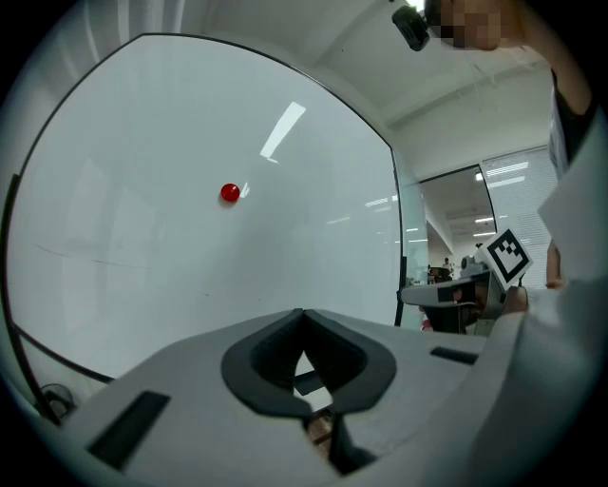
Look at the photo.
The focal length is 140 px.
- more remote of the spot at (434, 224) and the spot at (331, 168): spot at (434, 224)
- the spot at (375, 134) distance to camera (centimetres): 54.3
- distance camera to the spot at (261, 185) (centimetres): 24.4
